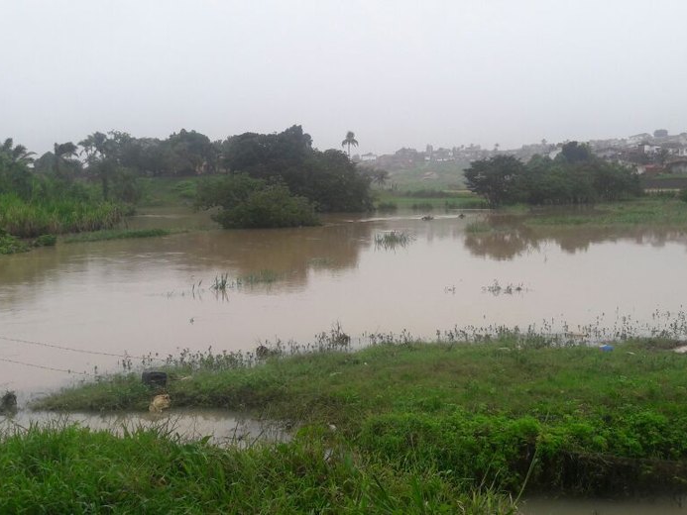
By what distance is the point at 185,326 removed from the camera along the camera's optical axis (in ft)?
36.2

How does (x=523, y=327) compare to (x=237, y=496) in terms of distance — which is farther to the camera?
(x=523, y=327)

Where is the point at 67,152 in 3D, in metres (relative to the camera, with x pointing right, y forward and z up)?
(-24.12, 58.67, 9.24)

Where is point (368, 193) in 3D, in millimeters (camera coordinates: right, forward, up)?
(1637, 44019, 4215)

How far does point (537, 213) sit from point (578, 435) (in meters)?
33.4

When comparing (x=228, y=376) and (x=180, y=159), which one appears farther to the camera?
(x=180, y=159)

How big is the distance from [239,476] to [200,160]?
182ft

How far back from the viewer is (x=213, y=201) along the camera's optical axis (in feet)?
107

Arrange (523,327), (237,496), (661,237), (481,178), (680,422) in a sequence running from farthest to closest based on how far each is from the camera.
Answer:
(481,178)
(661,237)
(523,327)
(680,422)
(237,496)

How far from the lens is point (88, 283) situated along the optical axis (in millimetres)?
15769

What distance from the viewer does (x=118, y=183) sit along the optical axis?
42.8 meters

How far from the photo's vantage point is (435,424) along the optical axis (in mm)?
5162

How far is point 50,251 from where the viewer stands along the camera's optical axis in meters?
22.3

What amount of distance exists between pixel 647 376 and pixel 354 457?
12.0ft

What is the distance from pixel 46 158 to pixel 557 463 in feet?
207

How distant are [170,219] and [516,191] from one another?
21.4m

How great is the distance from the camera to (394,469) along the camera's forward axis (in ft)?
13.7

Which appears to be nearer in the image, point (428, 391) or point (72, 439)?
point (72, 439)

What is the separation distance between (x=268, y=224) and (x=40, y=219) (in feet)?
30.6

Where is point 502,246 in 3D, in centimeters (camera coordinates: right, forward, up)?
(525, 2208, 38)

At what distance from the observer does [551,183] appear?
4189 cm

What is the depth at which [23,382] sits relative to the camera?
8.12m

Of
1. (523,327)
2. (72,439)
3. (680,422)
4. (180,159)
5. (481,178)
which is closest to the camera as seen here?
(72,439)
